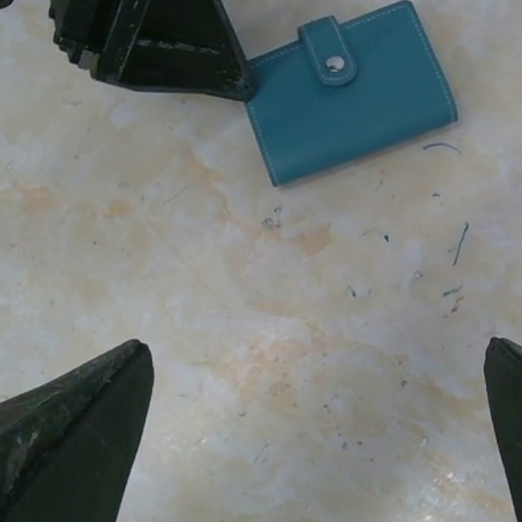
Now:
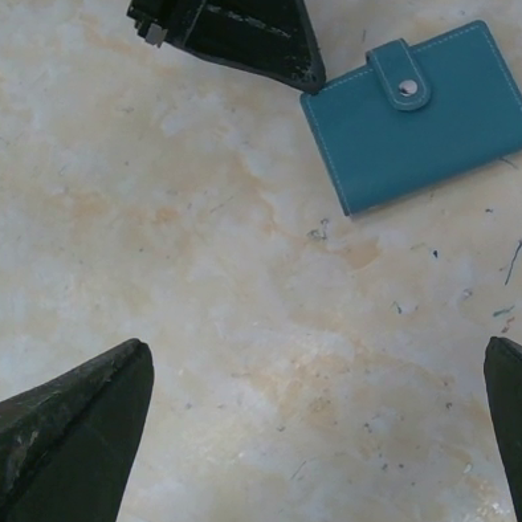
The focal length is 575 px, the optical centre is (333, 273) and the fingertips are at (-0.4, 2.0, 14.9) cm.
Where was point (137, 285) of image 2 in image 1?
[92, 279]
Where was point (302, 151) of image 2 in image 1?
[252, 140]
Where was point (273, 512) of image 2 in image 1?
[238, 495]
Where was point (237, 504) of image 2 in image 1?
[202, 489]
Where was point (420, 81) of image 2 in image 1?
[347, 57]
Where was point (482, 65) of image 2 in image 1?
[407, 43]
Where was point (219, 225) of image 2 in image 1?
[173, 217]
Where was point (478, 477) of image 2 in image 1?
[434, 449]
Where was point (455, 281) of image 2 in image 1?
[406, 264]
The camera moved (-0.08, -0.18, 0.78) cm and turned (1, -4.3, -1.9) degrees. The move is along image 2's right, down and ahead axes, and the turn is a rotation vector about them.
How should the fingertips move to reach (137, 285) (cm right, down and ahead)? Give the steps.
In image 1: (92, 279)
Lens distortion: small
With the camera's turn undone = (92, 279) rotated by (-1, 4.3, 1.9) degrees = (141, 282)
Parallax in x = 141 - 137 = 4 px, too small to triangulate
Depth ≈ 31.4 cm
Right of the camera = (x - centre x) · depth / focal length = (137 - 333) · 31.4 / 575 = -10.7 cm
Down from the camera = (y - centre y) · depth / focal length = (285 - 273) · 31.4 / 575 = 0.7 cm
Offset = (right, down, depth) - fingertips = (-10.7, 0.7, 31.4) - (-0.4, 2.0, 14.9) = (-10.3, -1.3, 16.5) cm
Between the fingers? no
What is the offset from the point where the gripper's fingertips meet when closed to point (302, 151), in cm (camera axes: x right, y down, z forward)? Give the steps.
In image 1: (252, 140)
Lens distortion: small
With the camera's turn undone = (252, 140) rotated by (-1, 4.3, 1.9) degrees = (300, 150)
Parallax in x = 300 - 302 = -2 px, too small to triangulate
Depth ≈ 31.5 cm
Right of the camera = (x - centre x) · depth / focal length = (302 - 333) · 31.5 / 575 = -1.7 cm
Down from the camera = (y - centre y) · depth / focal length = (151 - 273) · 31.5 / 575 = -6.7 cm
Offset = (right, down, depth) - fingertips = (-1.7, -6.7, 31.5) - (-0.4, 2.0, 14.9) = (-1.3, -8.7, 16.6) cm
Between the fingers? no
